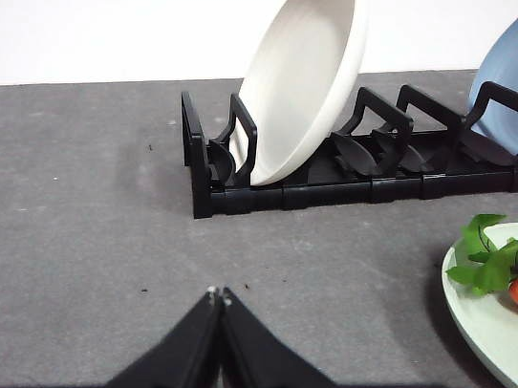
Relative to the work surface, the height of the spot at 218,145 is 1.1 inches.
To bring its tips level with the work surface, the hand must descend 4.6 inches.
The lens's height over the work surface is 8.3 inches.
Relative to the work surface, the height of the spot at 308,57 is 4.5 inches.
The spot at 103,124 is 0.0 inches above the work surface.
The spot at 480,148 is 0.8 inches above the work surface.
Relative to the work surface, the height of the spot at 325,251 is 0.0 inches.
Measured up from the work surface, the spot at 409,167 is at 1.0 inches.
